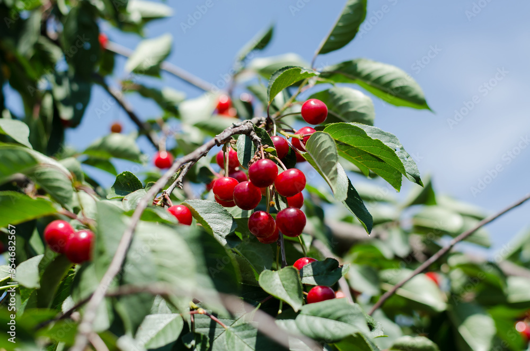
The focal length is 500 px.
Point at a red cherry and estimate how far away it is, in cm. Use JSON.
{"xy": [58, 235], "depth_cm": 31.5}
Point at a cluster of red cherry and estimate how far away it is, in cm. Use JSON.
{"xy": [69, 240], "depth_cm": 28.6}
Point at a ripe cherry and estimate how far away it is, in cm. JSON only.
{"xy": [290, 182], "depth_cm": 33.9}
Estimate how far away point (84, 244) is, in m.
0.28
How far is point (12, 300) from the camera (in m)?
0.36
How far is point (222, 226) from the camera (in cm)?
33.1
